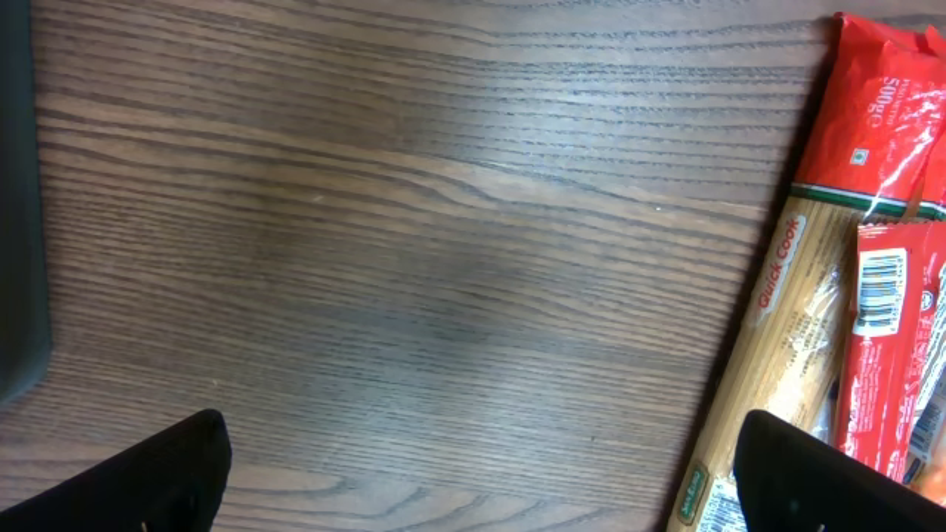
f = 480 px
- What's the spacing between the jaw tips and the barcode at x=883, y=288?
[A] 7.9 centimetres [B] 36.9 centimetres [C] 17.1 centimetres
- C
